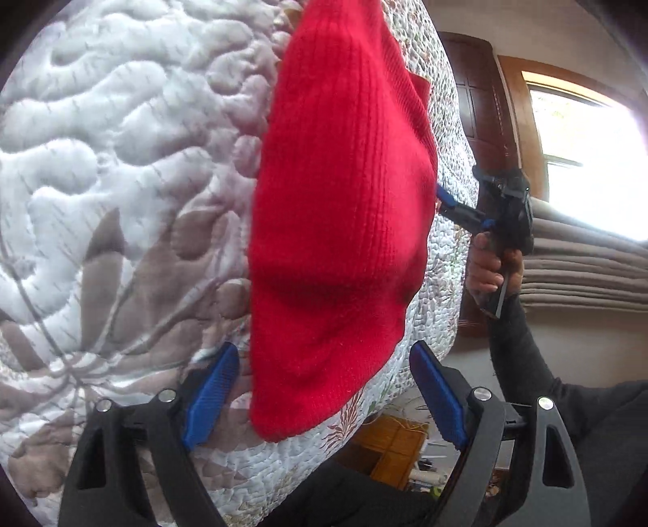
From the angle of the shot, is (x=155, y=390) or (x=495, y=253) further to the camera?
(x=495, y=253)

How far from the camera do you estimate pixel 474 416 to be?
67 millimetres

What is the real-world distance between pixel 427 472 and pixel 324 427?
4.311 feet

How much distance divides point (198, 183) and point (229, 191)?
1.5cm

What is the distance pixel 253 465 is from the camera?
13.0 cm

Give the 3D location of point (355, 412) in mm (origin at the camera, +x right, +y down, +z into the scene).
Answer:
(36, 155, 252)

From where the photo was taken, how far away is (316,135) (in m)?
0.083

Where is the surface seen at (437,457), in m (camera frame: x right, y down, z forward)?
(0.649, 1.039, 1.033)

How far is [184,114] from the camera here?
6.1cm

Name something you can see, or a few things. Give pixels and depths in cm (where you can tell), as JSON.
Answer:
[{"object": "window", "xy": [587, 161]}, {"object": "quilt", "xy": [121, 161]}, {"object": "red sweater", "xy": [340, 211], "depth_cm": 8.8}]

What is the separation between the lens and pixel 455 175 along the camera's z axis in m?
0.505

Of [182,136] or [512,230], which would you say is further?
[512,230]

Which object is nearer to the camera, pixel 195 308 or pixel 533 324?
pixel 195 308

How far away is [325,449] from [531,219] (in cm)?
37.6

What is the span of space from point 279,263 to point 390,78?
166 mm

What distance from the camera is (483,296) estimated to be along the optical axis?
0.303 m

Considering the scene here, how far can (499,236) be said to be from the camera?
0.278 m

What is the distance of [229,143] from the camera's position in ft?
0.269
